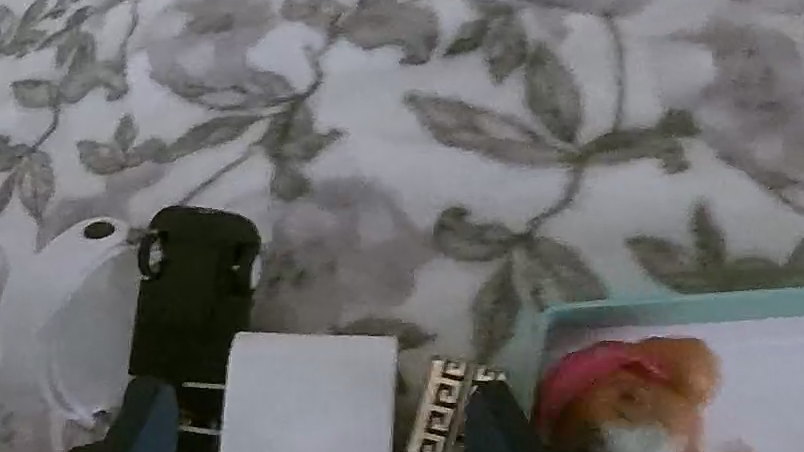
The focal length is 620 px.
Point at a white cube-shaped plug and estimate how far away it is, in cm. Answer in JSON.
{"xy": [309, 428], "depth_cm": 14.0}
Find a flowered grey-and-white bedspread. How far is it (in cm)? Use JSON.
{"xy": [504, 83], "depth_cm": 19.6}
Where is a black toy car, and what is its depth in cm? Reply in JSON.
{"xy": [194, 293], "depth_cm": 16.6}
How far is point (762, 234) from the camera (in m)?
0.150
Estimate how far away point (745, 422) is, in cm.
12.8
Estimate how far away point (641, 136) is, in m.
0.176
